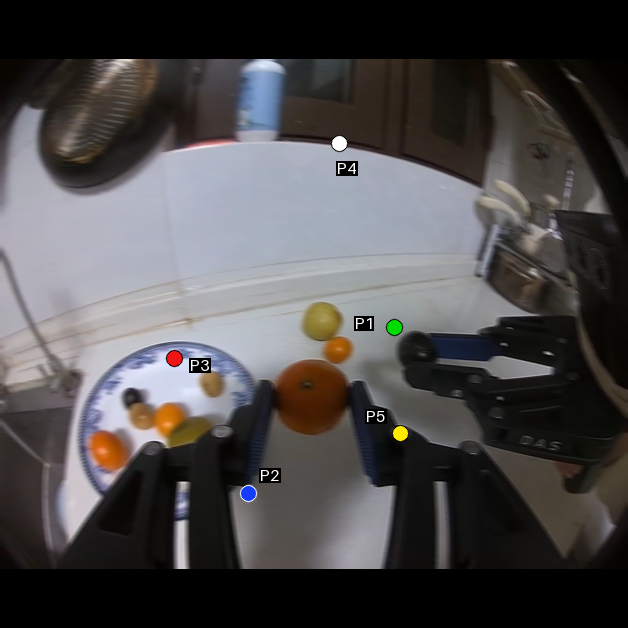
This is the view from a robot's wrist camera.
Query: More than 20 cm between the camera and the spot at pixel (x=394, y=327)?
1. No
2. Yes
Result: 2.
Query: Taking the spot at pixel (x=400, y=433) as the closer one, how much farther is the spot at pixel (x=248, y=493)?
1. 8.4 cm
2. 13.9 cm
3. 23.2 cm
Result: 1.
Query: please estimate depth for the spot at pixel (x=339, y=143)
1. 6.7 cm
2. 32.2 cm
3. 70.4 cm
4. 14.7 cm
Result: 2.
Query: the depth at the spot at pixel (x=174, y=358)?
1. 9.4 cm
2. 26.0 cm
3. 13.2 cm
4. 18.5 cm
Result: 2.
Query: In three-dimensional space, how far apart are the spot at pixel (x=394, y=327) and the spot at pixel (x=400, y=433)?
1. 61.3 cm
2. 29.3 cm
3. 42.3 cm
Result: 2.
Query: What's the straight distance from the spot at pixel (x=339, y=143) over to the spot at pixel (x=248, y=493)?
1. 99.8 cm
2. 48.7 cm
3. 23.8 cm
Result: 2.
